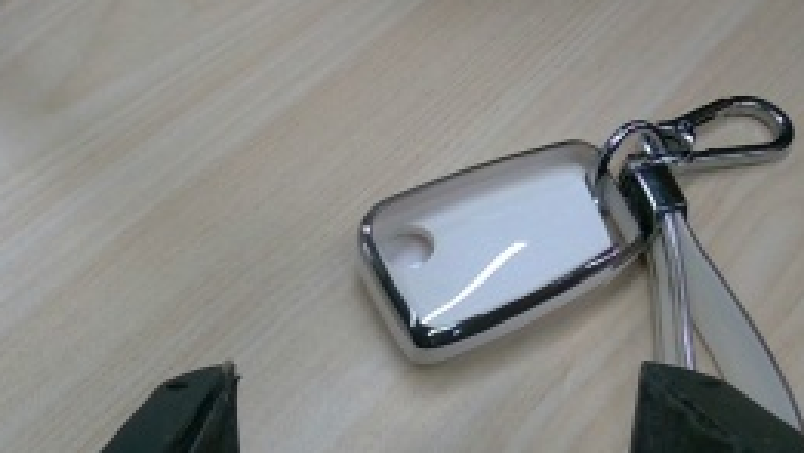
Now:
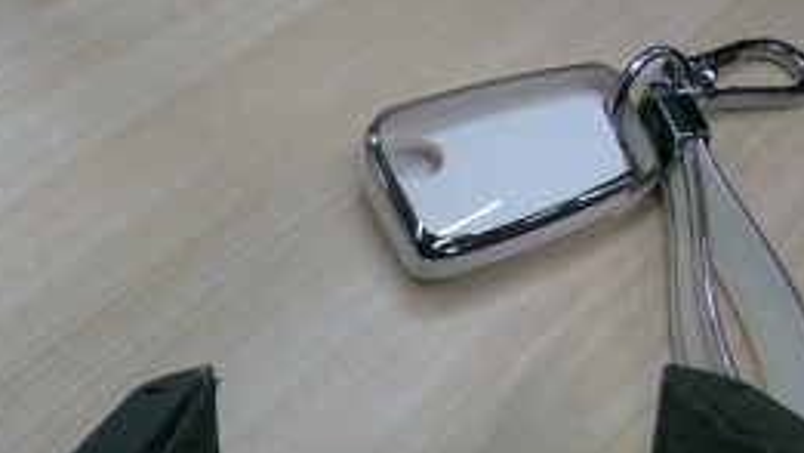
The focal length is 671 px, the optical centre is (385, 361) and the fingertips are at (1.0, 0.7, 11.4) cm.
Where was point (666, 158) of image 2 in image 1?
[648, 229]
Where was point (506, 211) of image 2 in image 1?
[496, 292]
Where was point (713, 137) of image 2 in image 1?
[692, 202]
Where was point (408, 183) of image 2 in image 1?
[400, 271]
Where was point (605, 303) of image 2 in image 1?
[595, 374]
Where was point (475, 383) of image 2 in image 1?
out of view
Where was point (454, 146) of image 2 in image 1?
[444, 230]
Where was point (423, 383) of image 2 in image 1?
out of view
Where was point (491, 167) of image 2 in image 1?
[480, 249]
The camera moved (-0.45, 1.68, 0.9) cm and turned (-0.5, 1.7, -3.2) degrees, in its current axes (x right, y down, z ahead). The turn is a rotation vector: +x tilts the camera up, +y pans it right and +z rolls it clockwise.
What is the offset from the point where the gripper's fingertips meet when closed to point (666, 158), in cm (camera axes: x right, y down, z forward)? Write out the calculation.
Match in image 1: (648, 229)
Lens distortion: small
Corrected for the turn = (648, 229) rotated by (0.5, -1.7, 3.2) degrees = (633, 239)
Parallax in y = 239 - 158 = 81 px
Pixels from centre = 239 - 361 = -122 px
Depth = (focal length × move down - pixels from centre × move ahead) / parallax = (671 × 1.68 - (-122) × 0.9) / 81 = (1127.28 - (-109.8)) / 81 = 1237.08 / 81 = 15.3 cm
Right of the camera = (x - centre x) × depth / focal length = (666 - 385) × 15.3 / 671 = 6.4 cm
Down from the camera = (y - centre y) × depth / focal length = (158 - 361) × 15.3 / 671 = -4.6 cm
From the fingertips = (right, down, depth) - fingertips = (6.4, -4.6, 15.3) - (1.0, 0.7, 11.4) = (5.4, -5.3, 3.9) cm
Between the fingers? no
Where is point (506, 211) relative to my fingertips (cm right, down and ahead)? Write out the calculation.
Match in image 1: (496, 292)
Lens distortion: small
Corrected for the turn = (496, 292) rotated by (0.5, -1.7, 3.2) degrees = (480, 292)
Parallax in y = 292 - 211 = 81 px
Pixels from centre = 292 - 361 = -69 px
Depth = (focal length × move down - pixels from centre × move ahead) / parallax = (671 × 1.68 - (-69) × 0.9) / 81 = (1127.28 - (-62.1)) / 81 = 1189.38 / 81 = 14.7 cm
Right of the camera = (x - centre x) × depth / focal length = (506 - 385) × 14.7 / 671 = 2.7 cm
Down from the camera = (y - centre y) × depth / focal length = (211 - 361) × 14.7 / 671 = -3.3 cm
From the fingertips = (right, down, depth) - fingertips = (2.7, -3.3, 14.7) - (1.0, 0.7, 11.4) = (1.7, -4.0, 3.3) cm
Between the fingers? no
